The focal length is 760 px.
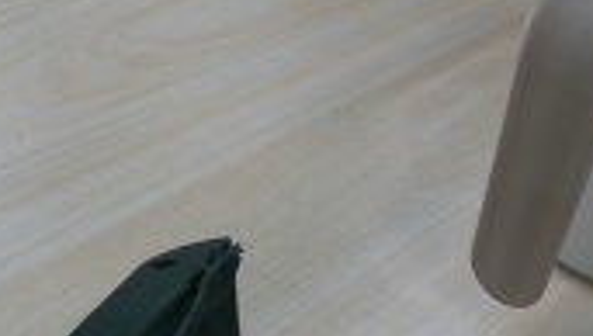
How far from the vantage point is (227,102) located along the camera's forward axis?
231 mm

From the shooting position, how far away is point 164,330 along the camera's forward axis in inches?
3.12

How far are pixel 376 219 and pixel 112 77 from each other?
0.312ft

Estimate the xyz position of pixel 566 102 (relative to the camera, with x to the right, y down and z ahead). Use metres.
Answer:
(0.042, -0.011, 0.114)

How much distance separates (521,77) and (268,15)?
0.154 metres

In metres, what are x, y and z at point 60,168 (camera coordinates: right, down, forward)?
(-0.060, 0.001, 0.213)

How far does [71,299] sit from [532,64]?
0.389 ft

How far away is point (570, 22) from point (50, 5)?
0.657 feet

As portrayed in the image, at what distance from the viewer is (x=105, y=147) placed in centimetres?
21.8

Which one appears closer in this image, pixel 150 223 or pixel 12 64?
pixel 150 223

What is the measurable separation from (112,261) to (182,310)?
11.0 cm

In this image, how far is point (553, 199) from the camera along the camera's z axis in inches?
4.94

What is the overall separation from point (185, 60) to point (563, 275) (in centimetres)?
13.4

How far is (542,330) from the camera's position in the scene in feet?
0.547

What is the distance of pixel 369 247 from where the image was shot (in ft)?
0.618

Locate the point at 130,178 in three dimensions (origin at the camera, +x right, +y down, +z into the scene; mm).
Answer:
(-42, 3, 209)

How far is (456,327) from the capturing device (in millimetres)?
169

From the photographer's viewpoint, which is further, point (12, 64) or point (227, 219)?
point (12, 64)

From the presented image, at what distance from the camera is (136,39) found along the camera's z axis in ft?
0.834

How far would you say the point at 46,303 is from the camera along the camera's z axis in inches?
7.11
